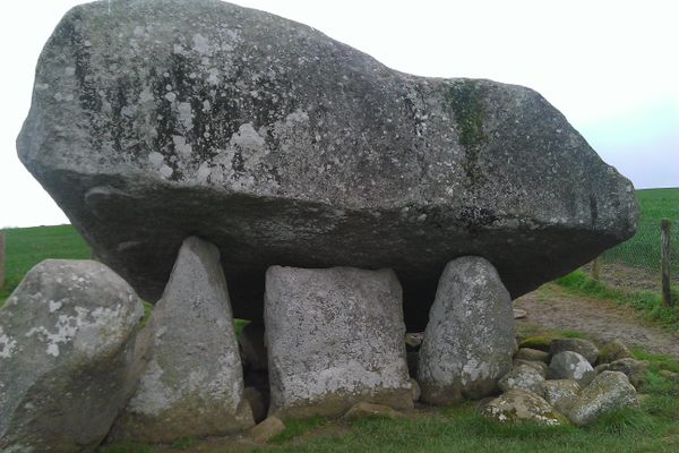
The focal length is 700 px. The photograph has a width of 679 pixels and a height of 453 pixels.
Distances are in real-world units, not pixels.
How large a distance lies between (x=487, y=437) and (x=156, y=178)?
13.2 ft

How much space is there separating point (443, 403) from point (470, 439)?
1399 mm

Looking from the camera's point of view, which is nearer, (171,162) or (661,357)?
(171,162)

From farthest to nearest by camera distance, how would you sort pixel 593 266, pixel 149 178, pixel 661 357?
1. pixel 593 266
2. pixel 661 357
3. pixel 149 178

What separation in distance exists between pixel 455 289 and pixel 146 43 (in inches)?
174

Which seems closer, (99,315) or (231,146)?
(99,315)

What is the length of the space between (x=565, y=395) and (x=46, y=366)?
5.14 m

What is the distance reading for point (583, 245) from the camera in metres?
8.62

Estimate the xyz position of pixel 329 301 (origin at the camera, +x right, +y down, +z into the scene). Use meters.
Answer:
(-0.11, 0.85, 7.85)

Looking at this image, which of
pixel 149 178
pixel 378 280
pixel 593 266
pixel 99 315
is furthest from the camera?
pixel 593 266

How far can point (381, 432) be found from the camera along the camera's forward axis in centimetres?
681

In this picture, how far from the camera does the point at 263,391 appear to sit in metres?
8.45

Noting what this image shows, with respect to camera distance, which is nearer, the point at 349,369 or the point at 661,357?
the point at 349,369

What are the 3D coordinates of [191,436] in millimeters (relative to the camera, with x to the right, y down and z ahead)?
(-1434, 2038, 6750)

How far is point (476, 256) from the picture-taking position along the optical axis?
8.49 m

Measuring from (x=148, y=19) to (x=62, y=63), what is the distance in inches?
37.9

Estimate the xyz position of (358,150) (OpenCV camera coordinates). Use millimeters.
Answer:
(202, -826, 7520)

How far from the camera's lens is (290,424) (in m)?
7.12

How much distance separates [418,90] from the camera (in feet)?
26.2

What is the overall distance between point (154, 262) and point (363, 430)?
3.15 meters

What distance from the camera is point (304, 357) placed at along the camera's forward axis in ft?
24.7

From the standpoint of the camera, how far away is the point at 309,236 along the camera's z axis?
25.0 feet

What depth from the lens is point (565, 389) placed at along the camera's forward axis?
24.6 feet
